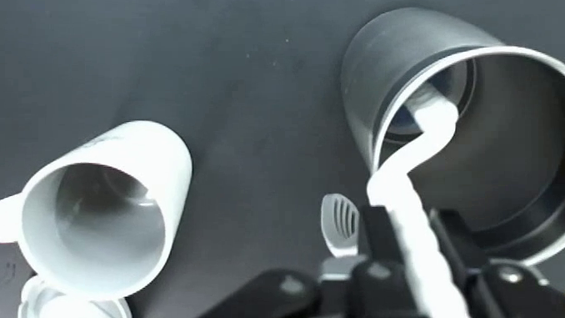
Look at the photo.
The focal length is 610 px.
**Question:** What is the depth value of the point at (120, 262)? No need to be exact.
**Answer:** Approximately 38 centimetres.

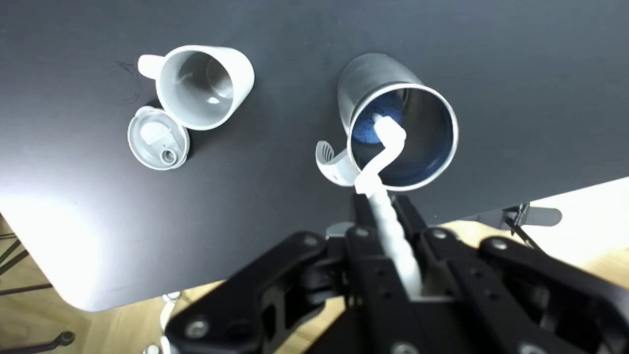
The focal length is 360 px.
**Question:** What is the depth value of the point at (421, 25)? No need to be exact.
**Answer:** Approximately 46 centimetres.

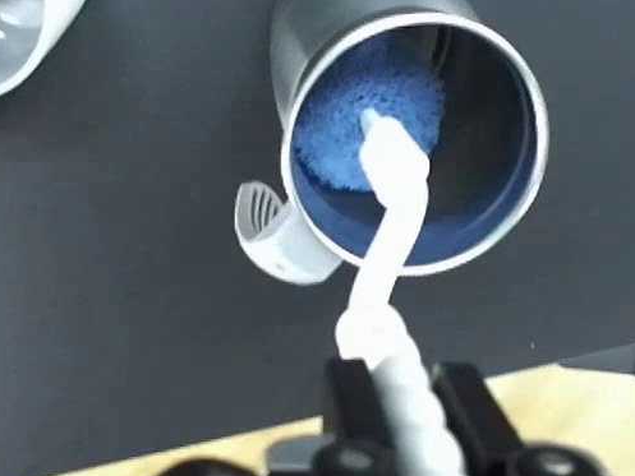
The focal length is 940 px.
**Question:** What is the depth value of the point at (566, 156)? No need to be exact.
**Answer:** Approximately 56 centimetres.

